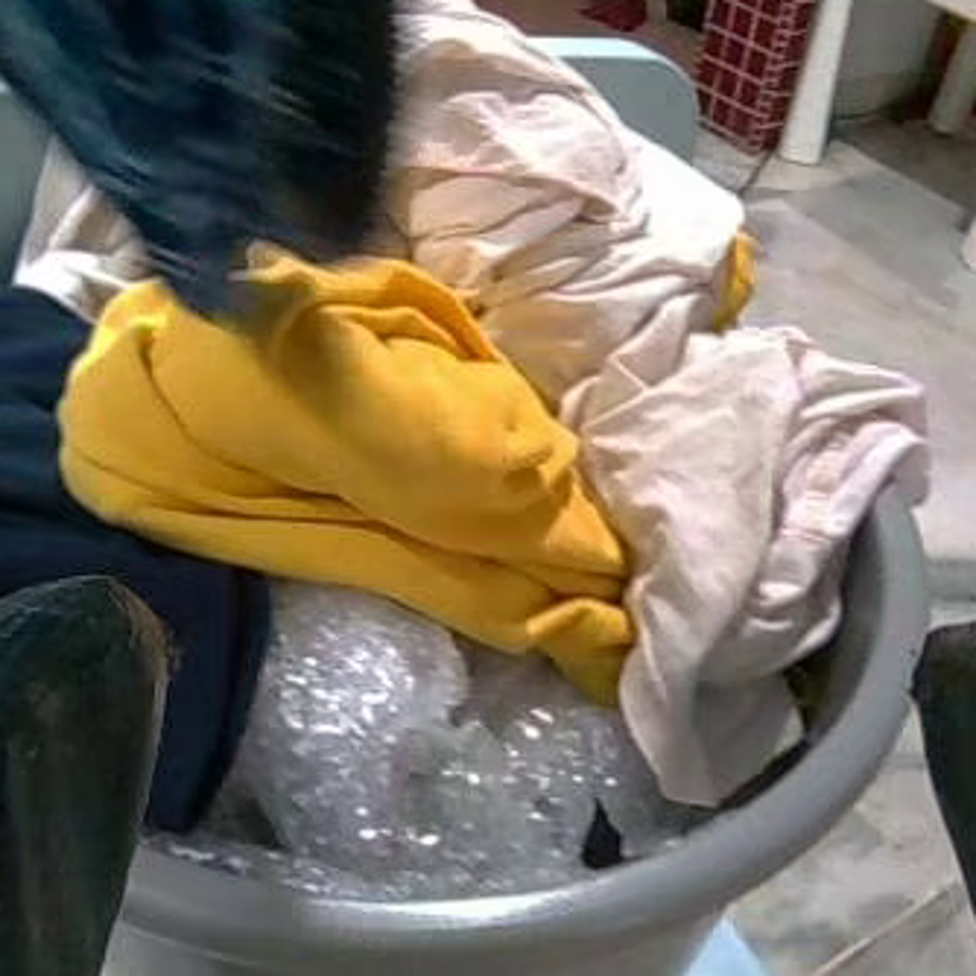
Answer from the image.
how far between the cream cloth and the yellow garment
about 128 mm
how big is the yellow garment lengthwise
about 155 mm
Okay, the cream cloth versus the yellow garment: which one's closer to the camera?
the yellow garment
